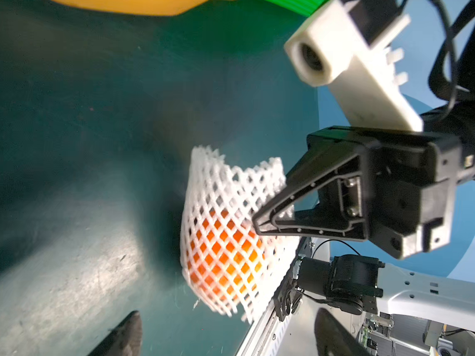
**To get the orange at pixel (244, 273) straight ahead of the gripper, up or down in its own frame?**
It's down.

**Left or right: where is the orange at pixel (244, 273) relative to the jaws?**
Looks like right.

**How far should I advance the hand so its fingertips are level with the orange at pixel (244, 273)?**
Looks like 50 mm.

